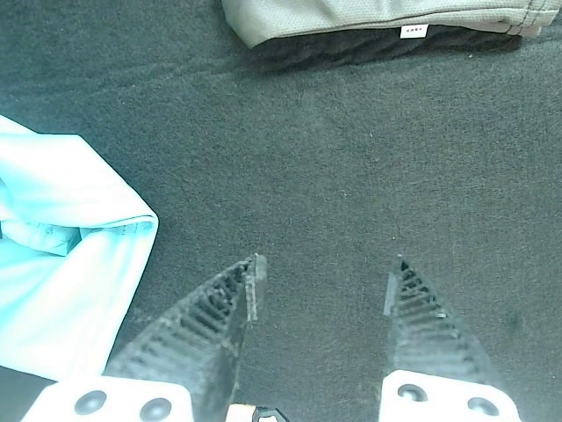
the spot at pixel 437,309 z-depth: 10 centimeters.
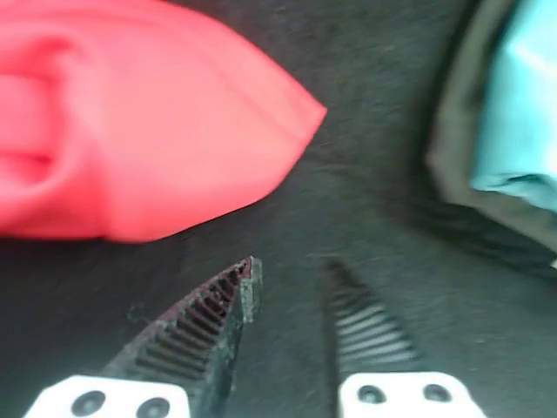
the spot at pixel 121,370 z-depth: 8 centimeters.
